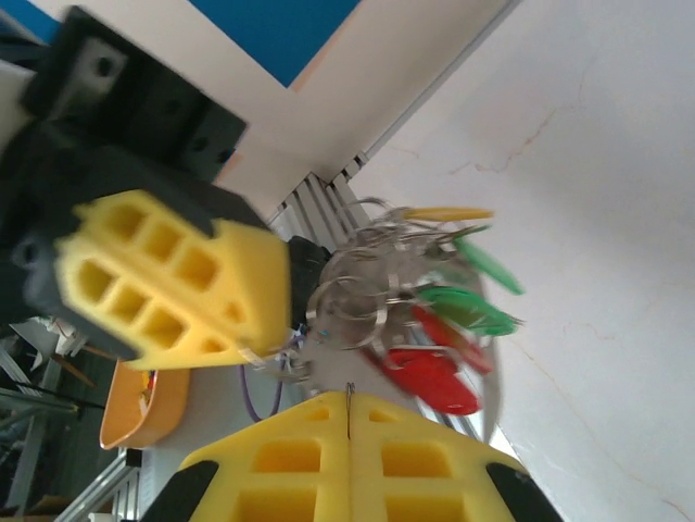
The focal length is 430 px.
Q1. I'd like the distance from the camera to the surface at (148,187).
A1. 113 mm

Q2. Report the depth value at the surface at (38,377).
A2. 3200 mm

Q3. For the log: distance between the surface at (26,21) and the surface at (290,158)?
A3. 371 mm

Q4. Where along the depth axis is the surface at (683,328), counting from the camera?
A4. 288 mm

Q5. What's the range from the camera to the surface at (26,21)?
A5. 499 mm

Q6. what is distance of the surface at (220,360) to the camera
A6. 117 mm

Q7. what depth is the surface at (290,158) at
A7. 711 mm

